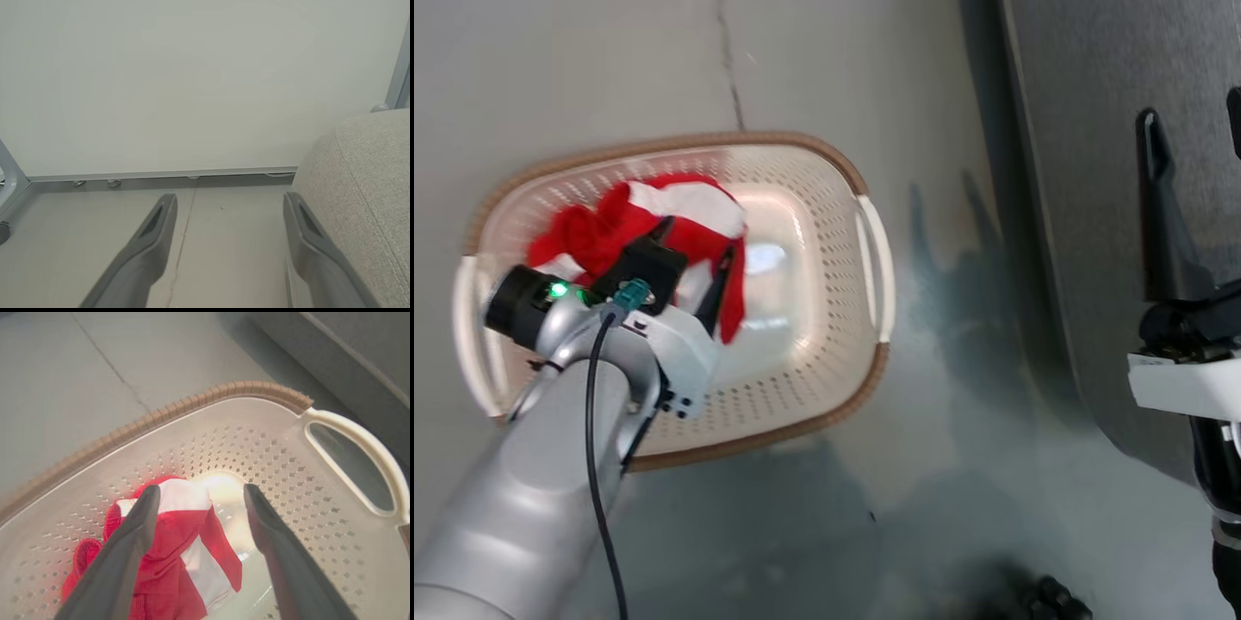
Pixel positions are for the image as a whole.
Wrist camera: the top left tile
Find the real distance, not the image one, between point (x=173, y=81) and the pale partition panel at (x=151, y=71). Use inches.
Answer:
1.9 in
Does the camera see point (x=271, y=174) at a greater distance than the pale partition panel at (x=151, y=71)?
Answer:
Yes
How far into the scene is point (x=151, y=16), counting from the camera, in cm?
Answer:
51.9 cm
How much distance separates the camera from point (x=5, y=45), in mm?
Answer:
573 mm
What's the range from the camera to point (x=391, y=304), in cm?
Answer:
14.7 cm
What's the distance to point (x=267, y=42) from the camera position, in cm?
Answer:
52.3 cm
